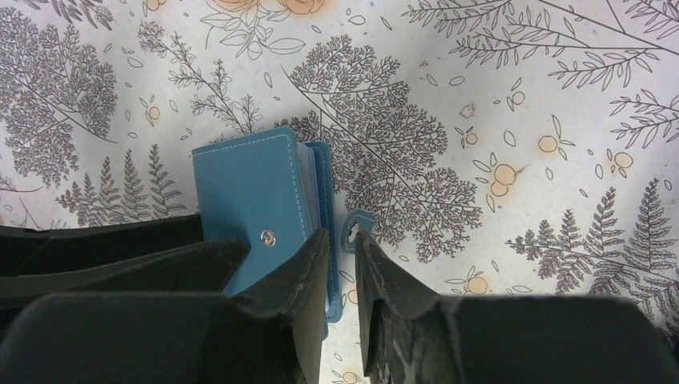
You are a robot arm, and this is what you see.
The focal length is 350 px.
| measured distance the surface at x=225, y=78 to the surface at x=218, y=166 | 2 inches |
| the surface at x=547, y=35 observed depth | 6 inches |
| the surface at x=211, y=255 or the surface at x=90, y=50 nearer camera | The surface at x=211, y=255 |
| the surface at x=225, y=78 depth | 8 inches |
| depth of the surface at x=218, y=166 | 7 inches |
